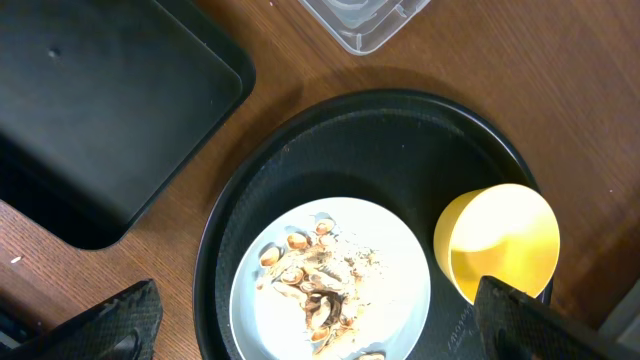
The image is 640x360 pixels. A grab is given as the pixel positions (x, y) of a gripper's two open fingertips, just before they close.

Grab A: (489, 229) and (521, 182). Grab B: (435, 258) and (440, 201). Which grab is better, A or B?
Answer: A

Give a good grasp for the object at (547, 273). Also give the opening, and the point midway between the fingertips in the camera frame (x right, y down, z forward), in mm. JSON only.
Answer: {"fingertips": [[476, 247], [482, 169]], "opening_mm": 78, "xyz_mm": [158, 28, 322]}

